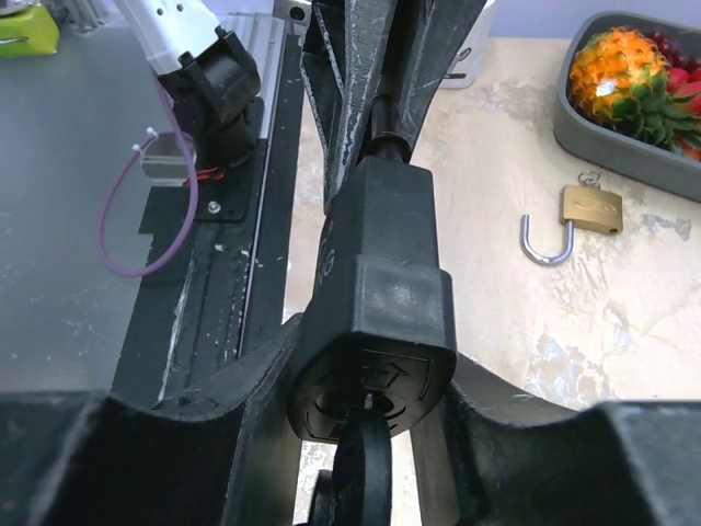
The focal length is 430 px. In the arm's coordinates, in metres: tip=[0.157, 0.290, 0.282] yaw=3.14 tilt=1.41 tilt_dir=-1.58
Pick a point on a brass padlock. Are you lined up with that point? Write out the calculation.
Brass padlock: at (595, 208)
Spot straight below the gripper: (355, 321)
Offset right in the image: about 0.275 m
Offset up in the image: about 0.246 m
Image right, in the arm's axes = (cos(yaw), sin(yaw)) = (cos(3.14), sin(3.14)) = (-1.000, 0.002)
Image up, in the arm's axes = (-sin(yaw), cos(yaw)) = (-0.002, -1.000)
Move = offset right * image right + offset up * image up = 0.275 * (-1.000, 0.002) + 0.246 * (-0.002, -1.000) = (-0.275, -0.245) m
Target = tip + move = (0.157, 0.290) + (-0.275, -0.245) = (-0.118, 0.045) m
Length of the move = sqrt((-0.275)^2 + (-0.245)^2) = 0.368 m
Lined up (within 0.02 m)? 0.368 >= 0.02, so no
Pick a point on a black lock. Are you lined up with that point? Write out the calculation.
Black lock: at (378, 322)
Spot straight below the gripper: (355, 321)
Offset right in the image: about 0.003 m
Offset up in the image: about -0.031 m
Image right, in the arm's axes = (cos(yaw), sin(yaw)) = (cos(3.14), sin(3.14)) = (-1.000, 0.002)
Image up, in the arm's axes = (-sin(yaw), cos(yaw)) = (-0.002, -1.000)
Move = offset right * image right + offset up * image up = 0.003 * (-1.000, 0.002) + (-0.031) * (-0.002, -1.000) = (-0.003, 0.031) m
Target = tip + move = (0.157, 0.290) + (-0.003, 0.031) = (0.154, 0.321) m
Length of the move = sqrt((-0.003)^2 + 0.031^2) = 0.031 m
Lined up (within 0.02 m)? 0.031 >= 0.02, so no
